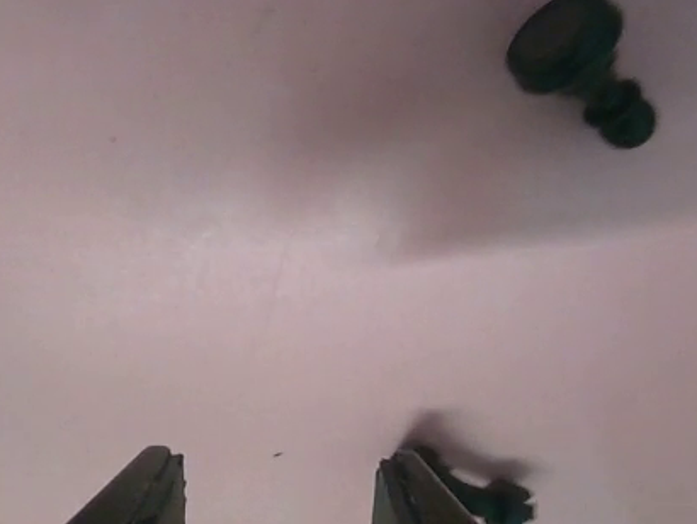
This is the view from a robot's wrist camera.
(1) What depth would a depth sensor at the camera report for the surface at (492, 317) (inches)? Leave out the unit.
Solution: 5.0
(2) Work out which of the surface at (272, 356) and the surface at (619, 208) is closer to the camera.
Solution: surface at (619, 208)
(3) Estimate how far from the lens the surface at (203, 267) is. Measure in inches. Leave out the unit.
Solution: 5.1
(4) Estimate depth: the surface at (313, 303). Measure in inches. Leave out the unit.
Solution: 5.1
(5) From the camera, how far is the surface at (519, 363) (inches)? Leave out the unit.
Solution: 5.2
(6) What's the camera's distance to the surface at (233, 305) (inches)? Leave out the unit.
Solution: 5.2
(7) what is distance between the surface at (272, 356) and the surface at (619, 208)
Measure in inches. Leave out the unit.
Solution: 2.8
